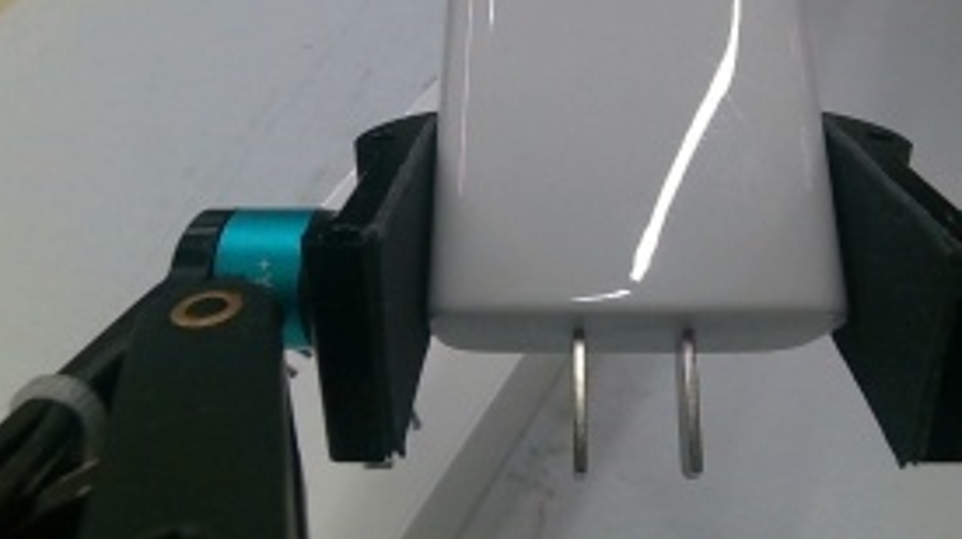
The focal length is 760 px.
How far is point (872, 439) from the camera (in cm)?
20.1
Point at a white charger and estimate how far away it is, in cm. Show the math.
Location: (634, 208)
Edge pixels: (435, 204), (830, 204)
Size in pixels = 830 - 435 = 395 px
Real size ≈ 4.8 cm
Distance = focal length × real size / size in pixels = 760 × 4.8 / 395 = 9.2 cm
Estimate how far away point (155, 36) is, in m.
0.37
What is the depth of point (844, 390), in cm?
21.1
